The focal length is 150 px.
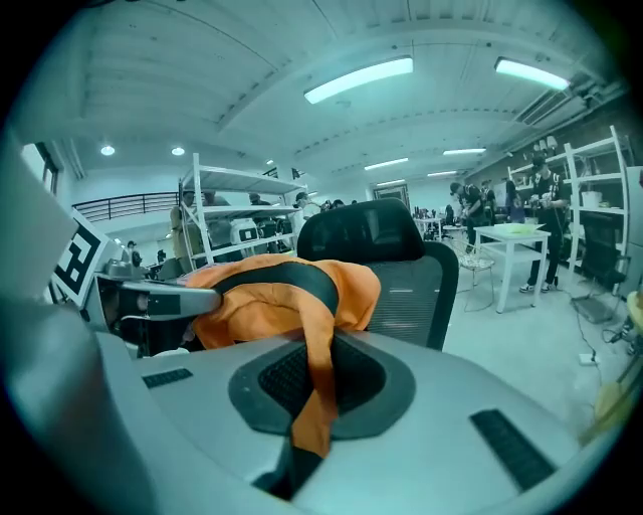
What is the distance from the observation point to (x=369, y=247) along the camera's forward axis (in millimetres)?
420

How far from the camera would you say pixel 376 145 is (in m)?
3.163

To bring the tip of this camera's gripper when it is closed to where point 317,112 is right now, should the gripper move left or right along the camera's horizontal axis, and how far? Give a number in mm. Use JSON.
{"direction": "left", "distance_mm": 109}

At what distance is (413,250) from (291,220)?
293.4 cm

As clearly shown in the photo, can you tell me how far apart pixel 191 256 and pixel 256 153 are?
7.661 ft

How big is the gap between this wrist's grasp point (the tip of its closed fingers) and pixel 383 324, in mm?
391

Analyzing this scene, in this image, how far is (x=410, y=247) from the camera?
13.71 inches

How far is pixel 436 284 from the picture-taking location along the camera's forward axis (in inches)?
13.76

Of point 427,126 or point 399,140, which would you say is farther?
point 399,140

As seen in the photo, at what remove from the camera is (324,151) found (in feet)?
10.216

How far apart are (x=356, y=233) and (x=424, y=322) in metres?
0.318

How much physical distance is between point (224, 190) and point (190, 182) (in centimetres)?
65.3

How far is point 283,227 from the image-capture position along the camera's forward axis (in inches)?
97.87

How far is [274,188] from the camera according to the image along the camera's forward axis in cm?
251.7

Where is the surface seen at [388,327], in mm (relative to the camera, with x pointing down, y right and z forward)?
(222, 188, 406)

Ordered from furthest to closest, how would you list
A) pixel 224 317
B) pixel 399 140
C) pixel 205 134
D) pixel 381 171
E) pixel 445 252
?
pixel 381 171 > pixel 399 140 > pixel 205 134 > pixel 445 252 > pixel 224 317

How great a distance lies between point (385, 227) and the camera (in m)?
0.381

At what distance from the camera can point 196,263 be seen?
5.099 ft

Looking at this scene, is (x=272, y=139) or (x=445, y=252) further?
(x=272, y=139)

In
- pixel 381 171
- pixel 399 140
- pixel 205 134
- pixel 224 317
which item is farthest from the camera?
pixel 381 171

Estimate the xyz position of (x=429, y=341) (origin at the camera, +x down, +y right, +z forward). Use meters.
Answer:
(0.247, 0.291, 0.338)

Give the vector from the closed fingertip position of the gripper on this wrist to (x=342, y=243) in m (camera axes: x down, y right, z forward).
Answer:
(-0.079, 0.058, 0.341)

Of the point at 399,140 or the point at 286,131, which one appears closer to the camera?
the point at 286,131

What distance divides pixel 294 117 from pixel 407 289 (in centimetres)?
297.0

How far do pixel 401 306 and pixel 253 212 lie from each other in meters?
2.137

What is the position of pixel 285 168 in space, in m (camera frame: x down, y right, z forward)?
(-1.922, -0.893, 3.148)

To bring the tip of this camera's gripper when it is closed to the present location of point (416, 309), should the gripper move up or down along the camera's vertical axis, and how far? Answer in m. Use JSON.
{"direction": "down", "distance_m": 0.104}
